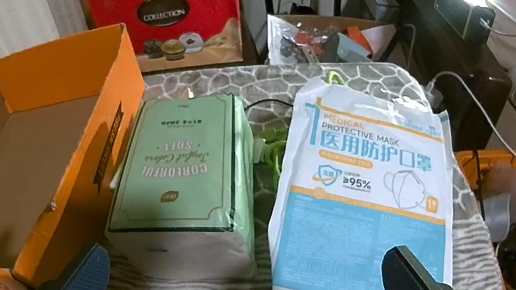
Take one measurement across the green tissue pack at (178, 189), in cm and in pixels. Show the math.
True span ~ 13.8 cm
Endpoints: (178, 100), (180, 282)
Span in pixels = sqrt((180 - 178)**2 + (282 - 100)**2) = 182 px
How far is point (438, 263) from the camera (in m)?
0.204
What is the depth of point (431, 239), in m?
0.213
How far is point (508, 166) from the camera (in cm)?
34.9
